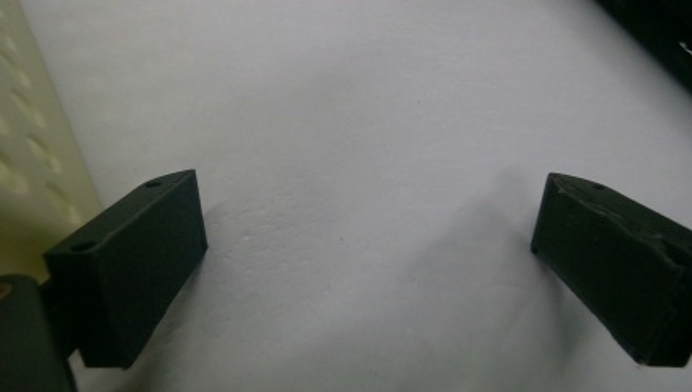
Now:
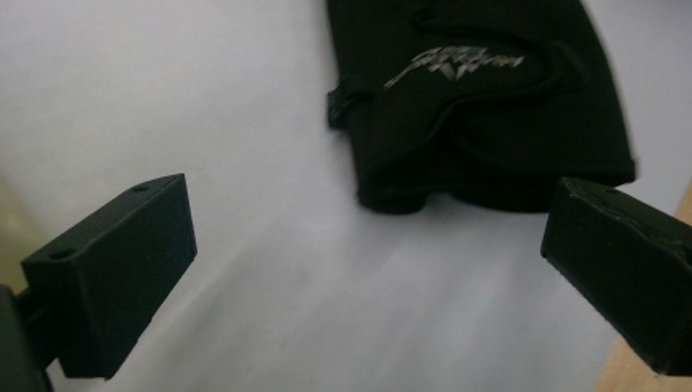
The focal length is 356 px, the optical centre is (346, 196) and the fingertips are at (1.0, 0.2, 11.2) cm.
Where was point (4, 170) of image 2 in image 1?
[81, 142]
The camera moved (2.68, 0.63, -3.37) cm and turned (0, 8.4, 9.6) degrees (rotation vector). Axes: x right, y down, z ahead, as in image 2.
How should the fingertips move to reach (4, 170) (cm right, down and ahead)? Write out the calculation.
Match in image 1: (81, 142)
Lens distortion: small
With the camera's turn undone = (81, 142) rotated by (0, -8.4, -9.6) degrees = (-17, 190)
Disparity in x = -17 - 4 = -21 px
Pixels from centre = -17 - 346 = -363 px
Depth = (focal length · move right - pixels from centre · move ahead) / disparity = (356 · 2.68 - (-363) · (-3.37)) / (-21) = (954.08 - 1223.31) / (-21) = -269.23 / (-21) = 12.8 cm
Right of the camera = (x - centre x) · depth / focal length = (4 - 346) · 12.8 / 356 = -12.3 cm
Down from the camera = (y - centre y) · depth / focal length = (170 - 196) · 12.8 / 356 = -0.9 cm
From the fingertips = (right, down, depth) - fingertips = (-12.3, -0.9, 12.8) - (1.0, 0.2, 11.2) = (-13.3, -1.1, 1.6) cm
If I closed now, would that point be between the fingertips? no
